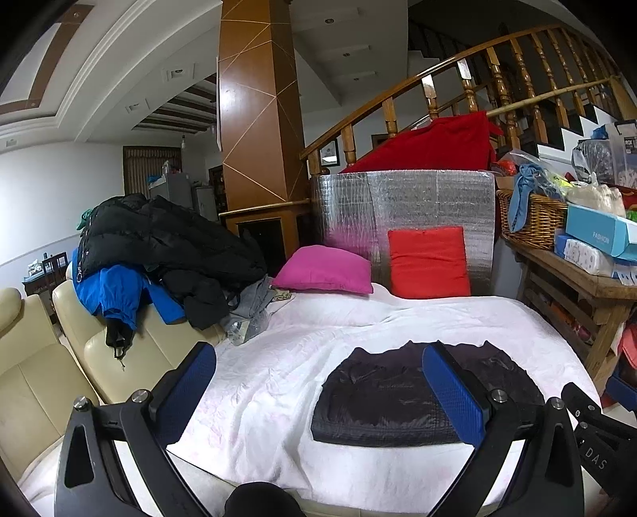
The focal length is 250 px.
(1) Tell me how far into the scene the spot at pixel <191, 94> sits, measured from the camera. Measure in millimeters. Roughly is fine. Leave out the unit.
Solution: 2580
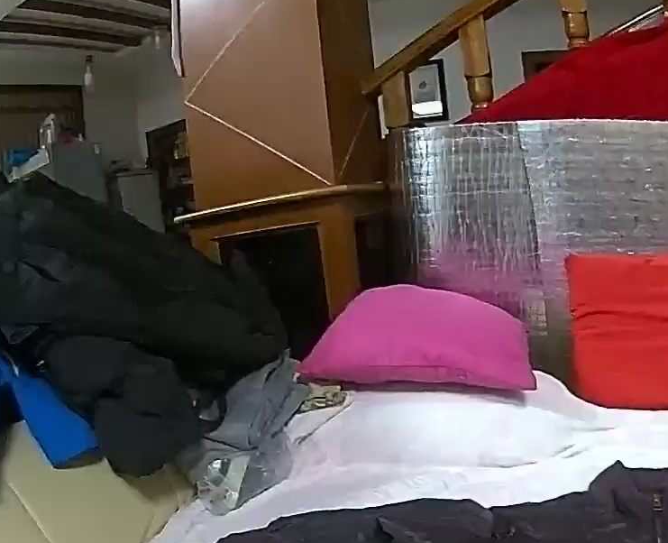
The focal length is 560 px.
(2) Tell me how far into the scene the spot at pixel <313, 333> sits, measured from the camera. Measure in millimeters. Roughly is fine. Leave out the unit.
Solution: 1262
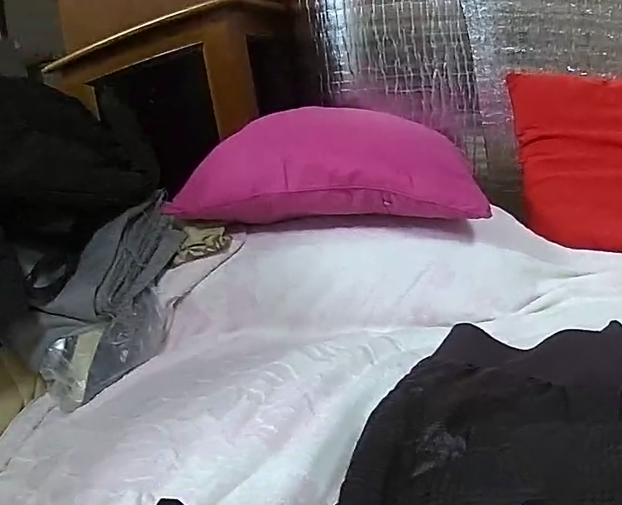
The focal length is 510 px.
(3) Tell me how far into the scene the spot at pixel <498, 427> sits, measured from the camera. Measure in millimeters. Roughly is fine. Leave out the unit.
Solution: 291
